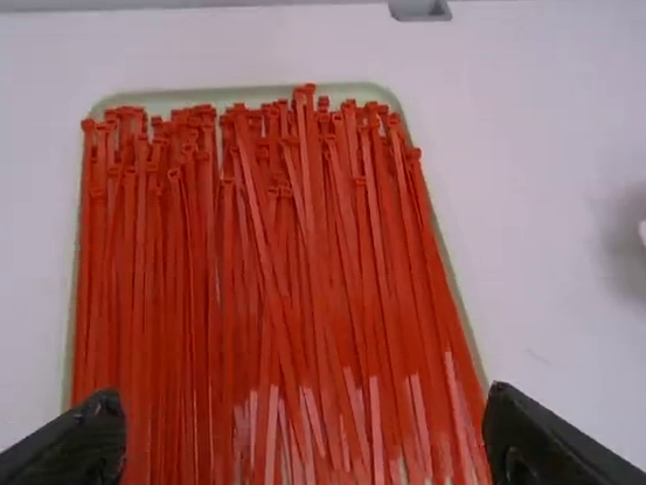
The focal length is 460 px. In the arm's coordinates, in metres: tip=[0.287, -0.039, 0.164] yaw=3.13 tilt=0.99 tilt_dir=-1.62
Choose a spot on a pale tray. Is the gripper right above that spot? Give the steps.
Pale tray: pixel (154, 98)
Going straight down, the gripper lands at: (282, 474)
Offset right in the picture ≈ -0.114 m
Offset up in the picture ≈ 0.282 m
Picture right, in the arm's axes = (cos(yaw), sin(yaw)) = (cos(3.13), sin(3.13)) = (-1.000, 0.012)
Picture up, in the arm's axes = (-sin(yaw), cos(yaw)) = (-0.012, -1.000)
Move = offset right × picture right + offset up × picture up = -0.114 × (-1.000, 0.012) + 0.282 × (-0.012, -1.000) = (0.111, -0.283) m
New position = tip + move = (0.287, -0.039) + (0.111, -0.283) = (0.398, -0.322) m
Length of the move = √(0.111² + (-0.283)²) = 0.304 m
Lined up (within 0.02 m)? 0.304 ≥ 0.02, so no
